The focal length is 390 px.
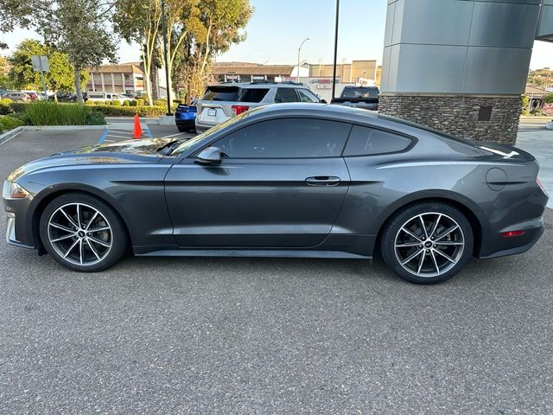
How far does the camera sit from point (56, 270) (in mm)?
3527

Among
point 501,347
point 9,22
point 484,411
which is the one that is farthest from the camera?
point 9,22

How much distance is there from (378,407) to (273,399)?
56cm

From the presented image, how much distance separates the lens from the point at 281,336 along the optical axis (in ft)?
8.70

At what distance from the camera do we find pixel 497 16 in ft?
34.7

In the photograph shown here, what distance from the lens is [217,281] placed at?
3.38 m

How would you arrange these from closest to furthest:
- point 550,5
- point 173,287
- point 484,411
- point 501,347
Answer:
point 484,411 < point 501,347 < point 173,287 < point 550,5

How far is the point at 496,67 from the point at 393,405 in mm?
11546

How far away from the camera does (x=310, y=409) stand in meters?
2.05

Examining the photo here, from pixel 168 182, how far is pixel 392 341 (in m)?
2.13

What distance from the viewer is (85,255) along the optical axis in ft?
11.5

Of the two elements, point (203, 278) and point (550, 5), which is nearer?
point (203, 278)

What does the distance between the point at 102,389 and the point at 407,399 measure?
1.68 m

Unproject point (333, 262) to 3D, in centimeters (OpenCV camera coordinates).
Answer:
(56, 54, 385)

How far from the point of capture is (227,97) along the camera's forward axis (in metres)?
9.91

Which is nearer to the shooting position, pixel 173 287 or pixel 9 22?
pixel 173 287

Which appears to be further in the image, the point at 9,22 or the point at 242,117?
the point at 9,22

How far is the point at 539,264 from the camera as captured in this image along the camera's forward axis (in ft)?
12.6

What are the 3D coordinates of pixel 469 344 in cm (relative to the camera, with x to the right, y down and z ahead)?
(129, 92, 262)

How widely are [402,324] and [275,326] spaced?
92 cm

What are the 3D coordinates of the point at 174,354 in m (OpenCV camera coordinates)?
(-0.64, 0.92, 2.46)

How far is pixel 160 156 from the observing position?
3.52 meters

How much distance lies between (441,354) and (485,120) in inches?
423
